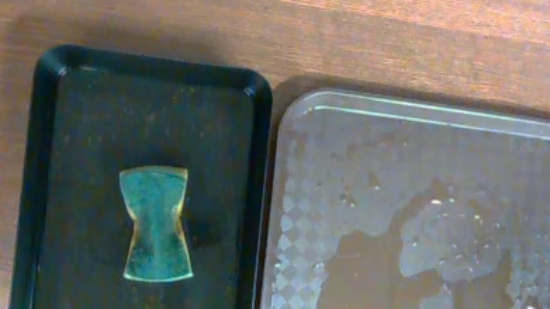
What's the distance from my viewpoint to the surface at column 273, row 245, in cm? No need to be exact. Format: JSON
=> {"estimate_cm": 41}
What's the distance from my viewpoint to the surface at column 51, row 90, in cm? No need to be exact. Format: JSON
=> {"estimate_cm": 37}
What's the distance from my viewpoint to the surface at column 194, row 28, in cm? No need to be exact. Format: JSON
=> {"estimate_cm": 41}
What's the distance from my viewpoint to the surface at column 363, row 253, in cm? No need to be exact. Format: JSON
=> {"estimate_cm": 43}
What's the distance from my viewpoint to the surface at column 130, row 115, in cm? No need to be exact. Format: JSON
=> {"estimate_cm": 39}
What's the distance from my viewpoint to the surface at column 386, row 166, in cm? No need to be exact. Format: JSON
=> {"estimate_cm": 44}
